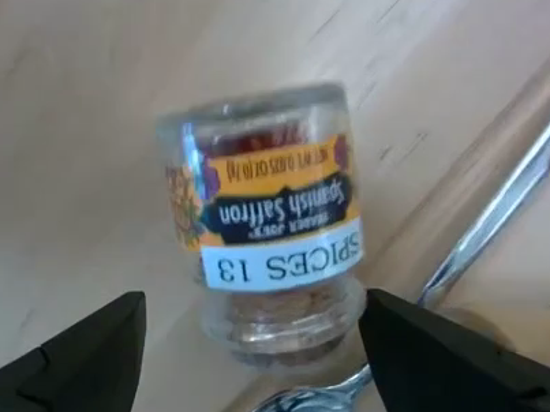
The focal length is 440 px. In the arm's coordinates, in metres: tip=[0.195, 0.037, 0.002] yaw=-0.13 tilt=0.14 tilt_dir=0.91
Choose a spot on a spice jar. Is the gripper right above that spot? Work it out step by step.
Spice jar: at (266, 233)
Where the gripper would land: (254, 307)
Error right in the picture ~ -0.001 m
Error up in the picture ~ 0.023 m
Picture right, in the arm's axes = (cos(yaw), sin(yaw)) = (cos(-0.13), sin(-0.13)) = (0.992, -0.130)
Picture up, in the arm's axes = (-sin(yaw), cos(yaw)) = (0.130, 0.992)
Move = error right * picture right + error up * picture up = -0.001 * (0.992, -0.130) + 0.023 * (0.130, 0.992) = (0.002, 0.023) m
Target = tip + move = (0.195, 0.037) + (0.002, 0.023) = (0.197, 0.060) m
Length of the move = sqrt(0.002**2 + 0.023**2) = 0.023 m
Lined up (within 0.02 m)? 0.023 >= 0.02, so no
